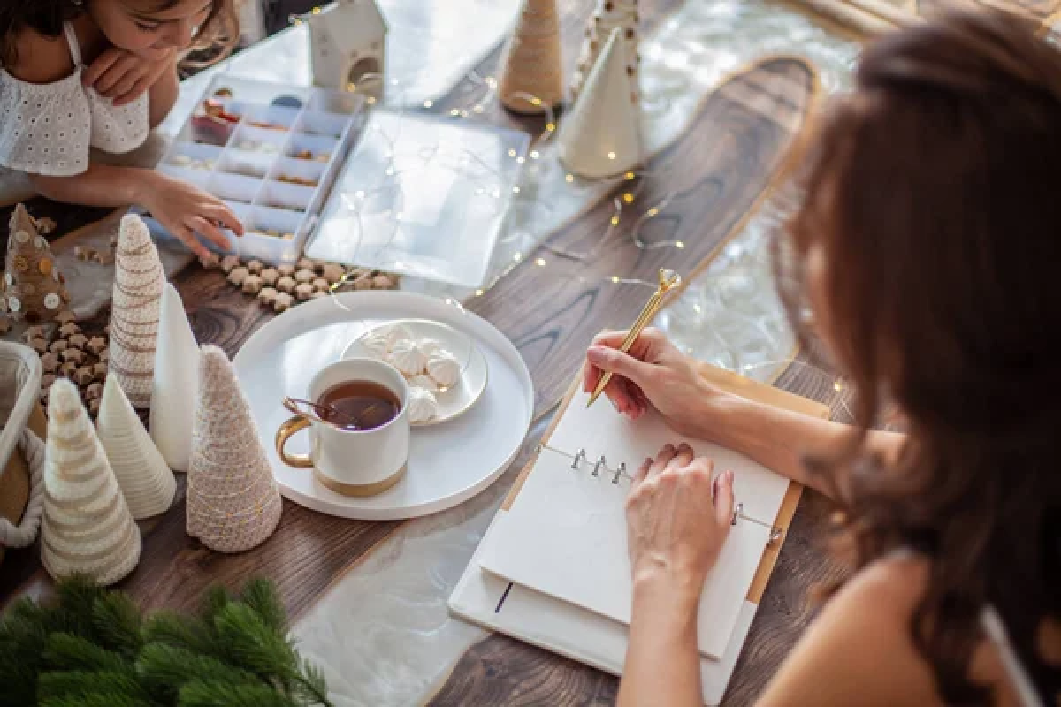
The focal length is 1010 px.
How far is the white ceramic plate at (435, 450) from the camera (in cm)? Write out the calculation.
Opposite edges: (238, 382), (533, 384)
Real size ≈ 31.0 cm
Size in the image = sqrt((533 - 238)^2 + (384 - 382)^2) = 295 px
Depth = focal length * real size / size in the image = 1010 * 31.0 / 295 = 106.1 cm
